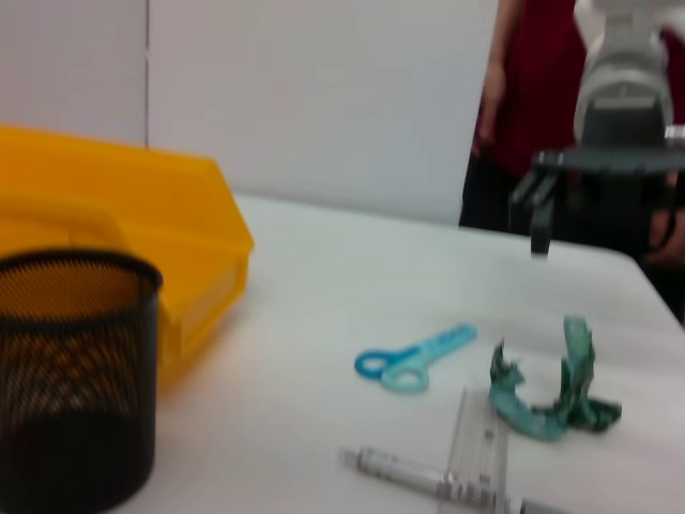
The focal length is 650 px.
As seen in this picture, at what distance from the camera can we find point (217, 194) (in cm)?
46.4

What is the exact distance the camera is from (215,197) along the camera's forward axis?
1.526ft

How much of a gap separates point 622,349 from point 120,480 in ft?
1.286

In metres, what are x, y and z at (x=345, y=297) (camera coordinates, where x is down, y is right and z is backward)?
(0.032, 0.008, -0.555)

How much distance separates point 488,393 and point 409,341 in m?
0.079

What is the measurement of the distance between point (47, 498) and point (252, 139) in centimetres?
57.6

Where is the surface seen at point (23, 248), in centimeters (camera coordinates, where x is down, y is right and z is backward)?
(-0.6, -17.4, -36.7)

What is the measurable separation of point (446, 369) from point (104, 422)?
24.7 cm

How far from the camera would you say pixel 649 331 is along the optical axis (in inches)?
21.98

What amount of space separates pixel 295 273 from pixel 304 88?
0.280 m

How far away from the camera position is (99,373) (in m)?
0.277

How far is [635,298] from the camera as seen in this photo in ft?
2.059

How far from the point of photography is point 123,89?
0.795 m

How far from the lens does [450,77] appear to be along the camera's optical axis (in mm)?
745

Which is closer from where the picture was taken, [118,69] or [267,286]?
[267,286]

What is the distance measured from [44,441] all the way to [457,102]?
60.3cm

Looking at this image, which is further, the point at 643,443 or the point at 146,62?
the point at 146,62

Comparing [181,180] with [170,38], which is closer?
[181,180]

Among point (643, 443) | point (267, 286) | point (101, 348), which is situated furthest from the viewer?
point (267, 286)

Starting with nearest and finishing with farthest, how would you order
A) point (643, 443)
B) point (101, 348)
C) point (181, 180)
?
point (101, 348) < point (643, 443) < point (181, 180)

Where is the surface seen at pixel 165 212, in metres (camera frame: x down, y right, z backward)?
(-0.035, -0.124, -0.478)

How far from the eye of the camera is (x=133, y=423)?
0.301m

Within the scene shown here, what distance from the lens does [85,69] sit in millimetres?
790
